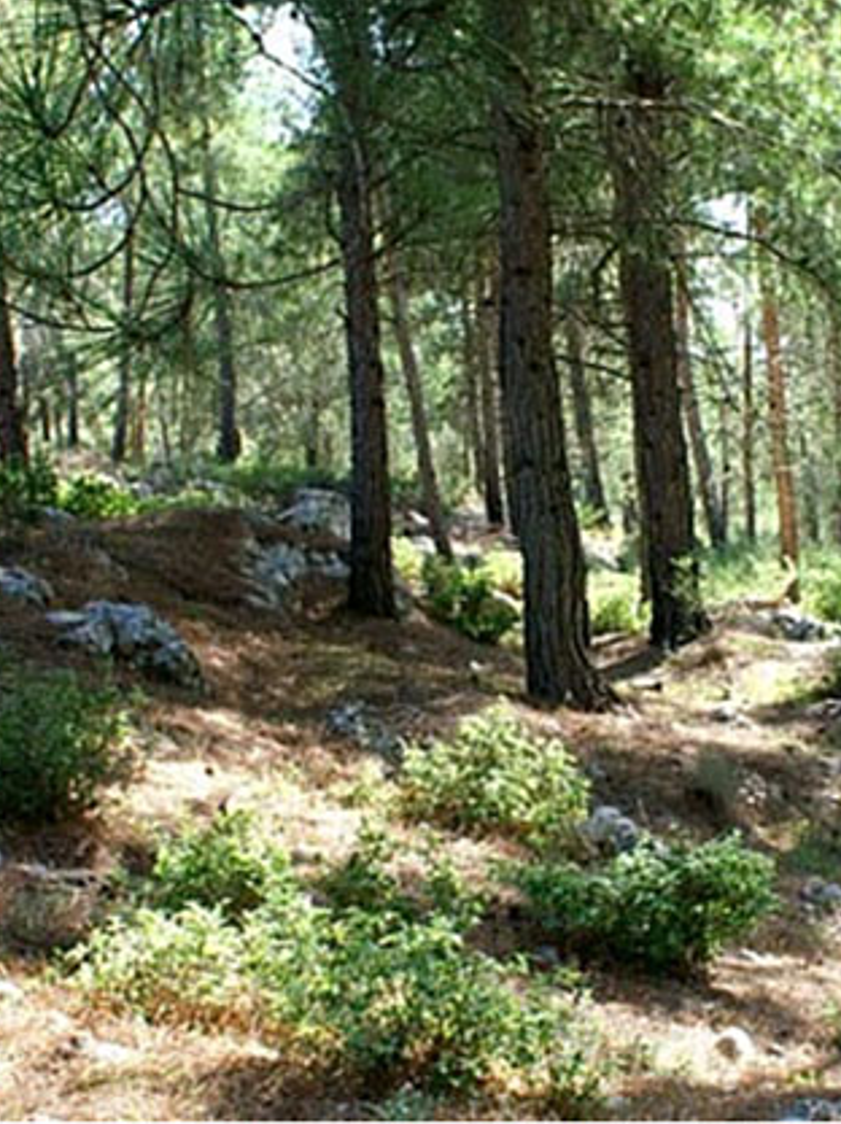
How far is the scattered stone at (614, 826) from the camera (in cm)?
597.3
